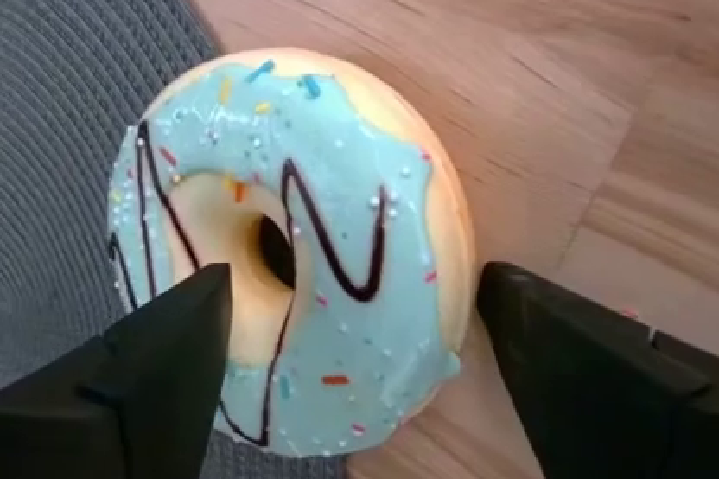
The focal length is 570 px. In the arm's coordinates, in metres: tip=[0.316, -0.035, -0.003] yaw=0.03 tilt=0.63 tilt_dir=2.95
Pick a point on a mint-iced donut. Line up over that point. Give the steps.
Mint-iced donut: pixel (279, 140)
Where the gripper would land: (368, 285)
Error right in the picture ≈ -0.010 m
Error up in the picture ≈ 0.028 m
Picture right, in the arm's axes = (cos(yaw), sin(yaw)) = (cos(0.03), sin(0.03)) = (1.000, 0.030)
Picture up, in the arm's axes = (-sin(yaw), cos(yaw)) = (-0.030, 1.000)
Move = error right × picture right + error up × picture up = -0.010 × (1.000, 0.030) + 0.028 × (-0.030, 1.000) = (-0.011, 0.028) m
Target = tip + move = (0.316, -0.035) + (-0.011, 0.028) = (0.305, -0.007) m
Length of the move = √((-0.011)² + 0.028²) = 0.030 m
Lined up to begin with (within 0.02 m)? 0.030 ≥ 0.02, so no
